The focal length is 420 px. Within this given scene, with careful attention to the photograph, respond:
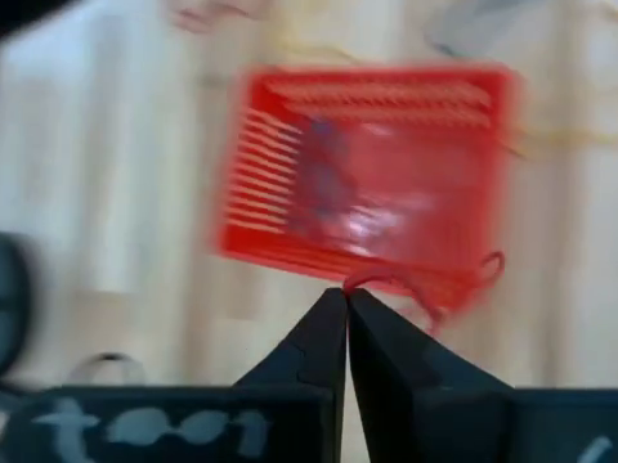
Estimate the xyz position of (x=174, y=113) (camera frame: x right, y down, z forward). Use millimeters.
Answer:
(-116, -102, 361)

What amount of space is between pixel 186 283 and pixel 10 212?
262 millimetres

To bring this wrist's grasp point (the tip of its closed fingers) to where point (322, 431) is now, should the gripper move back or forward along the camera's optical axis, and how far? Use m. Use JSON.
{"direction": "back", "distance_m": 0.074}

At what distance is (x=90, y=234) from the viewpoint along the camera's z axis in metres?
0.393

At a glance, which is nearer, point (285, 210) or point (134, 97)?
point (285, 210)

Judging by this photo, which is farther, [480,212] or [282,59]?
[282,59]

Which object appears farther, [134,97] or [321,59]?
[134,97]

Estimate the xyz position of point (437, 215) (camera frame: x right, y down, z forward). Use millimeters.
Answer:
(78, -10, 254)

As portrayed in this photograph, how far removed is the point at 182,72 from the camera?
14.24 inches

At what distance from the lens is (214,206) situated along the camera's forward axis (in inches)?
13.07

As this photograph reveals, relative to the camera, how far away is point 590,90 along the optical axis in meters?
0.225

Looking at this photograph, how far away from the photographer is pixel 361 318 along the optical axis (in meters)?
0.087

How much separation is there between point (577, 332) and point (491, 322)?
0.139 ft

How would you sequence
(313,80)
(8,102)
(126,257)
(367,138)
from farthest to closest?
1. (8,102)
2. (126,257)
3. (367,138)
4. (313,80)

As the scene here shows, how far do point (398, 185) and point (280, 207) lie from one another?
0.078 metres

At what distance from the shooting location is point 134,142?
1.242 feet

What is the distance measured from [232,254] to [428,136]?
14.1 cm

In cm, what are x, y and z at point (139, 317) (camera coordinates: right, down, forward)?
(-14.5, 7.3, 35.5)

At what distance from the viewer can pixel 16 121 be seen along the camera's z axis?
46.5cm

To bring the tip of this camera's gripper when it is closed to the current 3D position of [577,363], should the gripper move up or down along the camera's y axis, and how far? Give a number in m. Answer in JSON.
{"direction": "down", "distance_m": 0.049}

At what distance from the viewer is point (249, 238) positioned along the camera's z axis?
0.840 feet

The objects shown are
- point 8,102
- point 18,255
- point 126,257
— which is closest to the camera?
point 126,257

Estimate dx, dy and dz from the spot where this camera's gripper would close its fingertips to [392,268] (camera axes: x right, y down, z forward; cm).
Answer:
(4.1, 0.3, 15.1)

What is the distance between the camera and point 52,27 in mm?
452

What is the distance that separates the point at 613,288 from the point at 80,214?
42.6cm

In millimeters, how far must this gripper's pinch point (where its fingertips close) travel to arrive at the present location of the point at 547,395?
75

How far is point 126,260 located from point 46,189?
14.2 cm
